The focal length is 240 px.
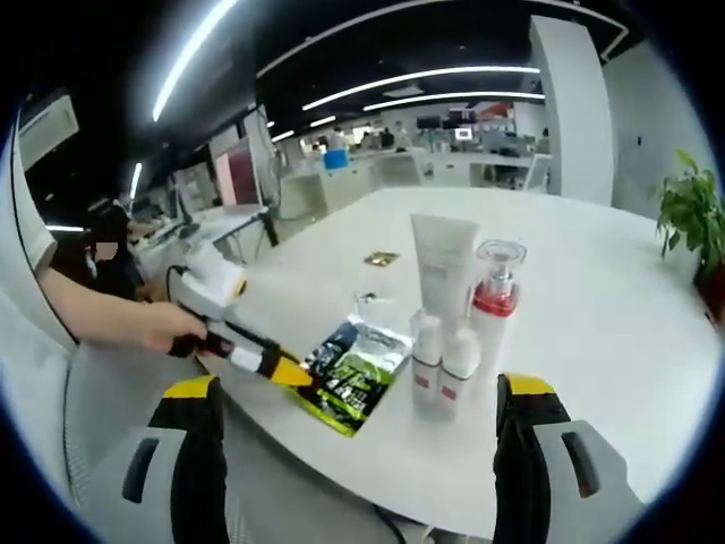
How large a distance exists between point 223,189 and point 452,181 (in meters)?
2.117

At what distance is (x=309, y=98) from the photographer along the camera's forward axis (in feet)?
13.168

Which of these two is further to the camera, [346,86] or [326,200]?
[346,86]

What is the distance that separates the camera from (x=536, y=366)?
0.223 meters

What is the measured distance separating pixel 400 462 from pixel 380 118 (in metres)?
5.607

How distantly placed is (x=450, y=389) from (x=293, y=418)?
183 millimetres

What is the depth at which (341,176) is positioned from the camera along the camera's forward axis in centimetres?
277.0

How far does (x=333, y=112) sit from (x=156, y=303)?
555.8 cm

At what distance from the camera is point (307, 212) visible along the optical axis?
369.9 cm

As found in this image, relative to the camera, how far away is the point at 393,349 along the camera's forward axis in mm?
309

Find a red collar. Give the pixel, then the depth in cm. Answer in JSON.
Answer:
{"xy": [495, 307], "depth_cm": 16.6}

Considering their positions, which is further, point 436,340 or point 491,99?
point 491,99

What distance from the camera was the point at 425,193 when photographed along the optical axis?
1024 mm

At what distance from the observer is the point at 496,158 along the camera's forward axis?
2.189 metres

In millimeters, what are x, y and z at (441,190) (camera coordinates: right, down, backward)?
(383, -381, -1020)

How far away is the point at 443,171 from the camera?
218.1 centimetres

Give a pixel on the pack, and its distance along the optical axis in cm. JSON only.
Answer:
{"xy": [352, 367], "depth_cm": 29.5}

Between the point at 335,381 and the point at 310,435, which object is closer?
the point at 310,435

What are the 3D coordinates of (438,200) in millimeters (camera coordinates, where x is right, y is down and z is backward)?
(325, -296, -901)

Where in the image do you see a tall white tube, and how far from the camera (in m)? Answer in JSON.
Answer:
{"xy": [443, 272], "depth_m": 0.193}
